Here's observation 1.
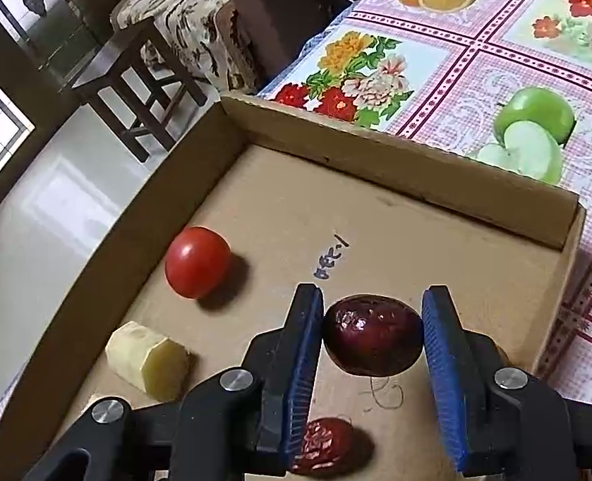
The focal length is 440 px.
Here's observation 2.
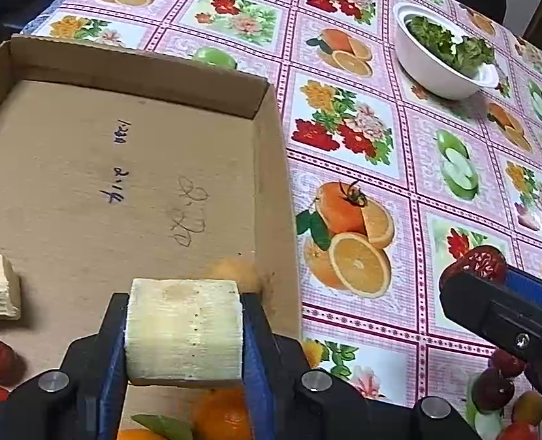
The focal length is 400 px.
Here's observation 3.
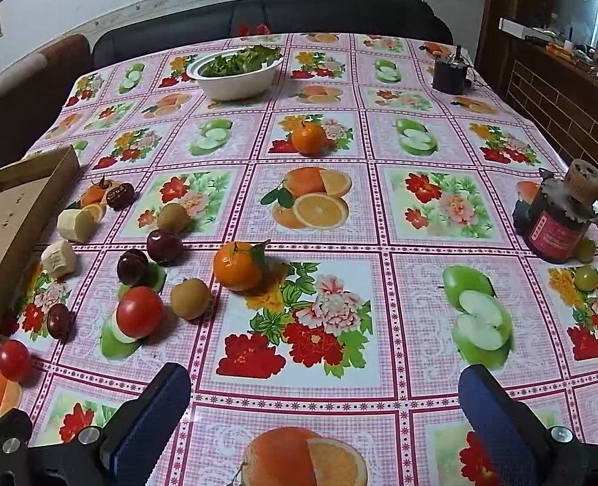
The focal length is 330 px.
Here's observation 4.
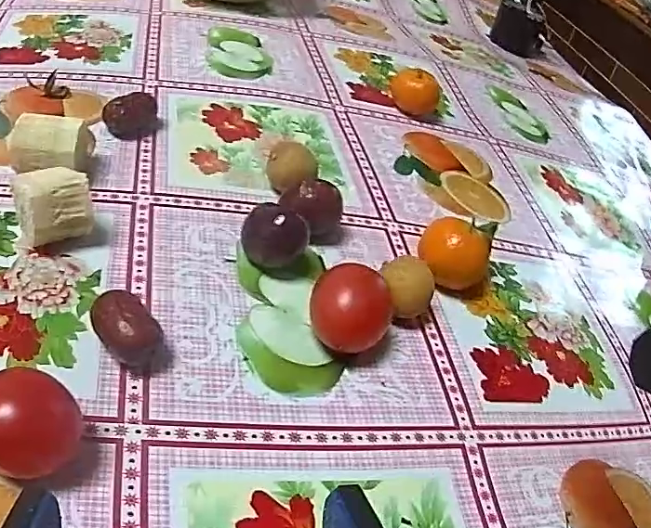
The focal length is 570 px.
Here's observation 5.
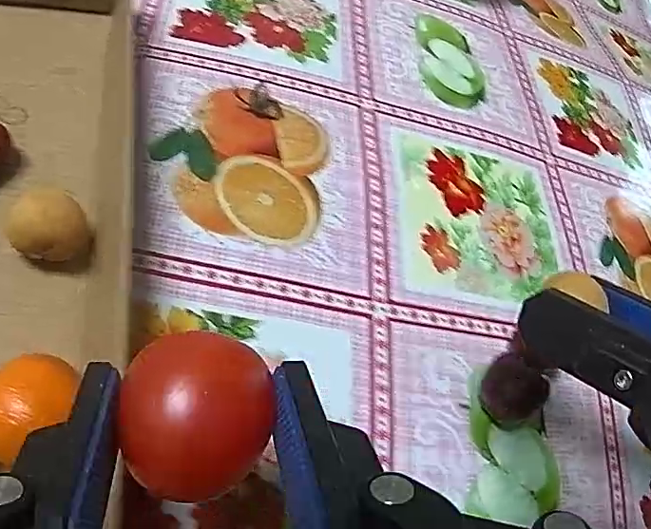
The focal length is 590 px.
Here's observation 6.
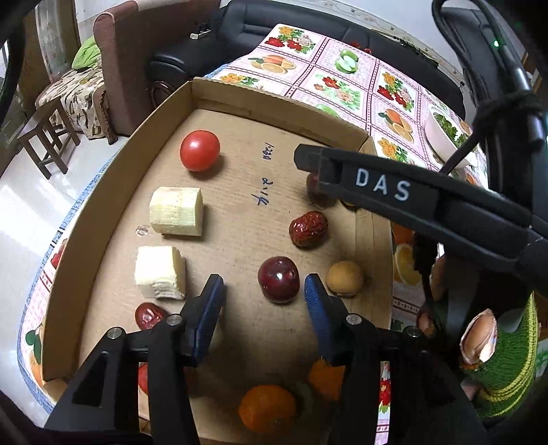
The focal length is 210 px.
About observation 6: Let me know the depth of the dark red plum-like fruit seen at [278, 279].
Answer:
Depth: 0.12 meters.
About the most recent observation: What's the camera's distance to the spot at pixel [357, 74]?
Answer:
Roughly 0.32 meters.
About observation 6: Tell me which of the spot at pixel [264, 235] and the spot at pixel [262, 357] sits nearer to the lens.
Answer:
the spot at pixel [262, 357]
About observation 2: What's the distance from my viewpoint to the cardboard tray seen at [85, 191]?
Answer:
The camera is 0.22 meters from the cardboard tray seen at [85, 191].
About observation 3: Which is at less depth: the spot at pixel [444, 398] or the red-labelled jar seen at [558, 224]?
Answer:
Closer: the spot at pixel [444, 398]
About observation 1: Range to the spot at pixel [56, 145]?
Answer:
Roughly 2.59 meters.
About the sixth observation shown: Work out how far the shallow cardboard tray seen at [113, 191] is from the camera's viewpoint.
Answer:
0.13 meters or so.
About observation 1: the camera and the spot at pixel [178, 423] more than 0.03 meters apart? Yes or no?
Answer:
Yes
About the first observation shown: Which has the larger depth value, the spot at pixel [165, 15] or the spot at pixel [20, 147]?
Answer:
It would be the spot at pixel [20, 147].
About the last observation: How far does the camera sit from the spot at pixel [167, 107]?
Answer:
The camera is 0.16 meters from the spot at pixel [167, 107].
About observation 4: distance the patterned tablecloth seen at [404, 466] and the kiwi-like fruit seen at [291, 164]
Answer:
Somewhere around 0.15 meters.
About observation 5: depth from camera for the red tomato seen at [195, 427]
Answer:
Maybe 0.10 meters.
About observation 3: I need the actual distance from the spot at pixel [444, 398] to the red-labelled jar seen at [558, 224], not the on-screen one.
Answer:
0.17 meters
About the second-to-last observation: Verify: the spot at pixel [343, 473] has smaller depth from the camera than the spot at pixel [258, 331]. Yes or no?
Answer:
Yes
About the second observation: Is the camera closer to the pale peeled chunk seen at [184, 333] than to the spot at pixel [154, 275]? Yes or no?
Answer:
Yes
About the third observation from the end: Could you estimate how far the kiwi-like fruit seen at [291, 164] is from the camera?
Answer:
Close to 0.28 meters.
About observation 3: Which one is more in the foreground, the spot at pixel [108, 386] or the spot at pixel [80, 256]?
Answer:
The spot at pixel [108, 386], I think.
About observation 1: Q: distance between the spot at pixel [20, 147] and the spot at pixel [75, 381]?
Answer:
Roughly 2.99 meters in a straight line.
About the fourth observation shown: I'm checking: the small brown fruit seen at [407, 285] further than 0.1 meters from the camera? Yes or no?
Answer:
Yes
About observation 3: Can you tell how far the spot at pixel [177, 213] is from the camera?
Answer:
It's about 0.26 meters away.
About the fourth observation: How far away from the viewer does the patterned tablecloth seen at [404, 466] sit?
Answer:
About 0.19 meters.
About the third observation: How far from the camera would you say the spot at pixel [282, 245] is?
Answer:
Close to 0.25 meters.
